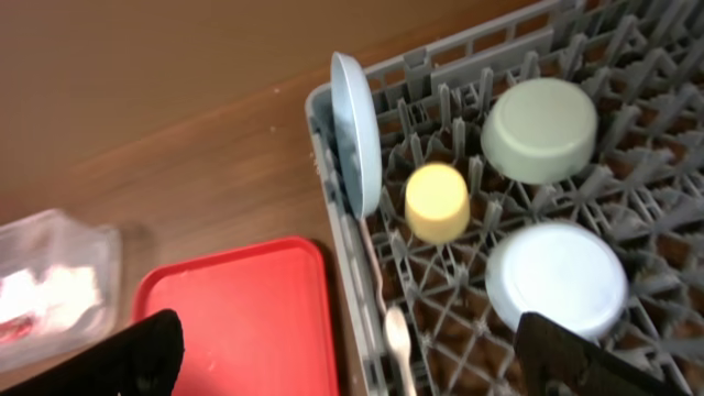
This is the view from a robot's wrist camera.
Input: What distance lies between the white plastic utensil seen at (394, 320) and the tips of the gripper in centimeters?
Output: 30.0 cm.
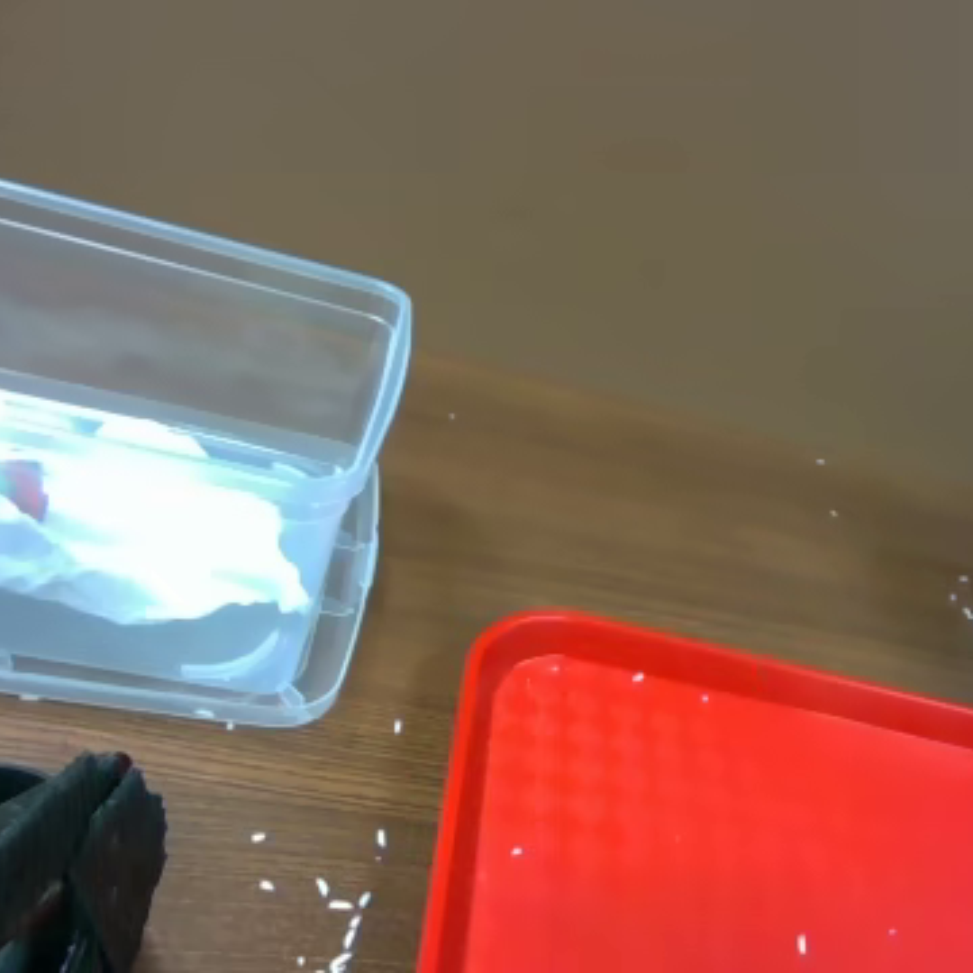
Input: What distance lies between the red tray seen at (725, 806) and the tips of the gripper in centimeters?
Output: 26.3 cm.
